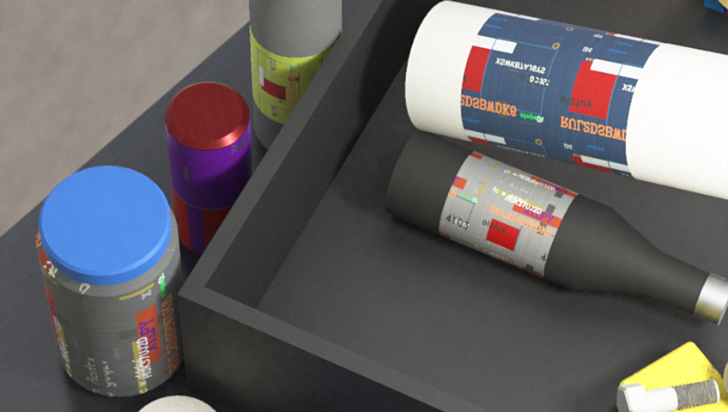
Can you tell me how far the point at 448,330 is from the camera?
143.5cm

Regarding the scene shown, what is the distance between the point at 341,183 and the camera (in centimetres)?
149.7

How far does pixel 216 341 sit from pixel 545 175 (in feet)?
0.956

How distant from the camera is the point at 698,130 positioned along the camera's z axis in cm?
133.3

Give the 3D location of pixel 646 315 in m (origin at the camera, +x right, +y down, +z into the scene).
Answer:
(0.186, 0.072, 1.444)

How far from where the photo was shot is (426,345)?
1428mm

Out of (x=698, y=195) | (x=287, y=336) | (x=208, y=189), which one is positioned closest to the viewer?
(x=287, y=336)

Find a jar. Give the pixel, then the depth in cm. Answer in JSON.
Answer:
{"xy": [112, 280], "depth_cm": 128.9}

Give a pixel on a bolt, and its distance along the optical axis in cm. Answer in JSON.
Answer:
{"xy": [666, 396], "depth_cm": 135.3}

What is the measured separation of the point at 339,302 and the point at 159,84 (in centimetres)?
73.3

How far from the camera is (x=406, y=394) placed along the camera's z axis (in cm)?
127.6

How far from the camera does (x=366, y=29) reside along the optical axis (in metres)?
1.426

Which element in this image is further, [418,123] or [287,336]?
[418,123]

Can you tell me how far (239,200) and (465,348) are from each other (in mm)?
190

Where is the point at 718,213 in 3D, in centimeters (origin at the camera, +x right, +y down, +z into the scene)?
(24.1, 0.5, 148.9)

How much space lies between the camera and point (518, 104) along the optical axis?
1387 mm

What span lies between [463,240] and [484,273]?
0.102 feet

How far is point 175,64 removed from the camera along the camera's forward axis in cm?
213.4

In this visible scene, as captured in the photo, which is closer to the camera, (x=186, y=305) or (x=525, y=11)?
(x=186, y=305)
